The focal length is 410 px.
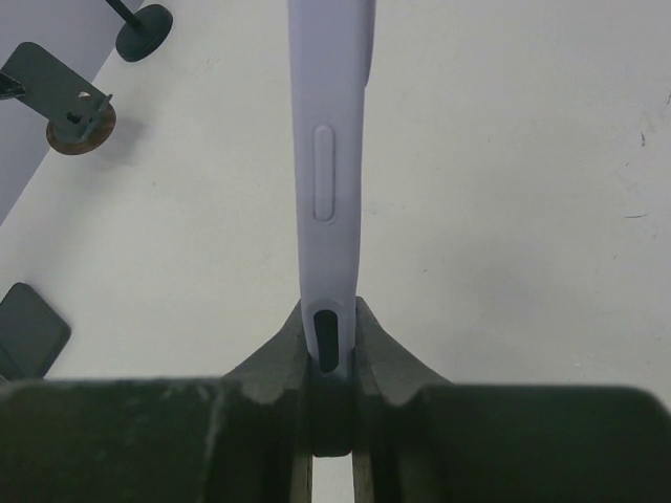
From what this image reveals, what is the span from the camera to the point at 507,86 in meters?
0.388

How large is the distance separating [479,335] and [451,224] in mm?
100

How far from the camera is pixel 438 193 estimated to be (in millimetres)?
375

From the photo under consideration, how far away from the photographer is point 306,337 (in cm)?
9.3

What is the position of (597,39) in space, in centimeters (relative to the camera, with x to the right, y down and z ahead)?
(23.8, -19.9, 37.0)

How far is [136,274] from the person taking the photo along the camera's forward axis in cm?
49.0

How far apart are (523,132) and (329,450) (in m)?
0.349

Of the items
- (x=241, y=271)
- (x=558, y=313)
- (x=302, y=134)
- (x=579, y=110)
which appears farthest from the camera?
(x=241, y=271)

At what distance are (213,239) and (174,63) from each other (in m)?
0.346

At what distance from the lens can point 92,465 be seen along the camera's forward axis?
0.099 feet

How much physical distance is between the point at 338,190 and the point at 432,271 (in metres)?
0.289

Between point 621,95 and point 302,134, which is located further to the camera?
point 621,95

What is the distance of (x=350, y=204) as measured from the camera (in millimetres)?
76

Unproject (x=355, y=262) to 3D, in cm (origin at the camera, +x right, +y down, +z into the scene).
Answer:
(0.4, 0.1, 8.4)

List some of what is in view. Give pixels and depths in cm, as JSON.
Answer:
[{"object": "lavender-cased phone", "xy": [327, 136], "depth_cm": 6.9}]

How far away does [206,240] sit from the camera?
0.466 m

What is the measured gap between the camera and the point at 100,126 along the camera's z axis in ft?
1.700

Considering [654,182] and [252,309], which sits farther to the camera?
[252,309]
